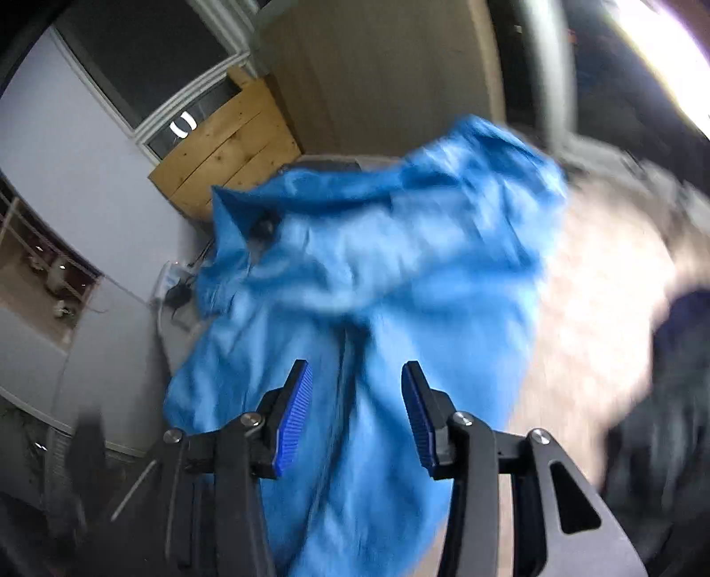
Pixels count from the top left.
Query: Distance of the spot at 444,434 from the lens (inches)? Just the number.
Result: 2.7
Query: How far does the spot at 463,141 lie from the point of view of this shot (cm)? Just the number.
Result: 30.1
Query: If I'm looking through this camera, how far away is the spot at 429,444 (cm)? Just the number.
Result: 6.7
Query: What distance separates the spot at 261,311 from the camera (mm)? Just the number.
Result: 376
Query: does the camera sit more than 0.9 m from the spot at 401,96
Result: no
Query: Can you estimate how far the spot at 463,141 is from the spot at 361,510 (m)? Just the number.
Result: 0.427
